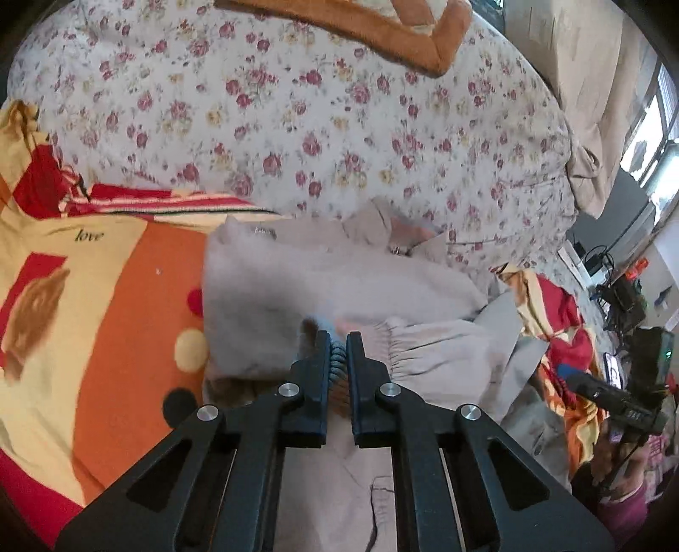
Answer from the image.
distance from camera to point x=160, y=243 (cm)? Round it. That's 25 cm.
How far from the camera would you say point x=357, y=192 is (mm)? 361 mm.
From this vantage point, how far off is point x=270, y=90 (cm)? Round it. I'd estimate 28 cm.
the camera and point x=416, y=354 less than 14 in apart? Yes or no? yes
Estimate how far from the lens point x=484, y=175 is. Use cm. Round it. Roughly 44 cm.
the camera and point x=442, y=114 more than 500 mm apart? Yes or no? no
